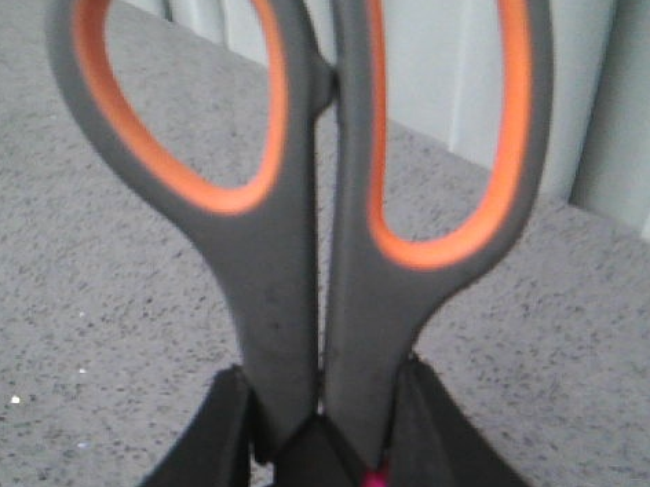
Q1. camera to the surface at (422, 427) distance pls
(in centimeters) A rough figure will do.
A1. approx. 9 centimeters

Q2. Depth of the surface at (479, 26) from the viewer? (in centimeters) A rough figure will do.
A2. approx. 34 centimeters

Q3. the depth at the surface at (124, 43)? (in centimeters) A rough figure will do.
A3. approx. 51 centimeters

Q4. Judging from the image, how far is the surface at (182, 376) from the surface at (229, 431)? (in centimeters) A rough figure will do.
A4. approx. 19 centimeters

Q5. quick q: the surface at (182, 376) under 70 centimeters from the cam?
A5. yes

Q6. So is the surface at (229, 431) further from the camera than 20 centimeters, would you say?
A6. no

